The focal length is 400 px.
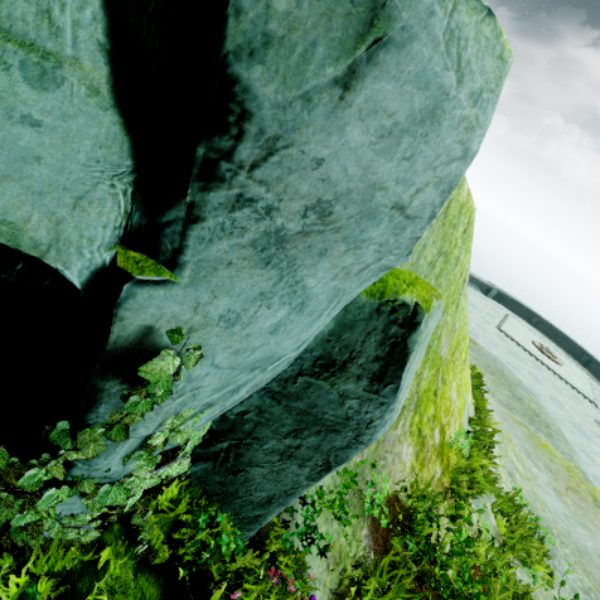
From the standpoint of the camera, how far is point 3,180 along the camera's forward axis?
1574 millimetres

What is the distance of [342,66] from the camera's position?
1676 millimetres

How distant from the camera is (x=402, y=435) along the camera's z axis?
5595mm

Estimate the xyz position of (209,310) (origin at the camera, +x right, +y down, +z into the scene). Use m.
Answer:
(-0.50, 0.05, 2.23)

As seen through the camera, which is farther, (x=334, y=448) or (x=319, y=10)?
(x=334, y=448)

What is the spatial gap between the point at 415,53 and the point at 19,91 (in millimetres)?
1701

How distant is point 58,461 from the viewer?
2443mm

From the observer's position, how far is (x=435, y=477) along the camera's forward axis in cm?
622

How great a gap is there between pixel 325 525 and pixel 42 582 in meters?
2.92

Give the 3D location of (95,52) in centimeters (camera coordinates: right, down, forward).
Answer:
(-87, -106, 159)

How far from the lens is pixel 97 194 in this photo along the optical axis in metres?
1.79

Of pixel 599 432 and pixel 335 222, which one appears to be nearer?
pixel 335 222

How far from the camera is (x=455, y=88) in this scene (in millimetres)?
2007

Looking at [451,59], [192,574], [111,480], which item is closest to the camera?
[451,59]

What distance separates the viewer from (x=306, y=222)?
7.06ft

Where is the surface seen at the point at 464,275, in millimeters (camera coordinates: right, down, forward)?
(2448, -392, 6148)

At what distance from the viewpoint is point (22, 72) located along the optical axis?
4.81ft

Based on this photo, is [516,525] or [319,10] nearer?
[319,10]

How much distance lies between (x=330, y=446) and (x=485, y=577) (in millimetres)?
4126

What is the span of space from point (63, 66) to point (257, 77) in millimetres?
802

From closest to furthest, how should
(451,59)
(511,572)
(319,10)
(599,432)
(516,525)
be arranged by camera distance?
(319,10), (451,59), (511,572), (516,525), (599,432)

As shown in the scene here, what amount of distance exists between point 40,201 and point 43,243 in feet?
0.65

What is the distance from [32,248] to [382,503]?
494cm
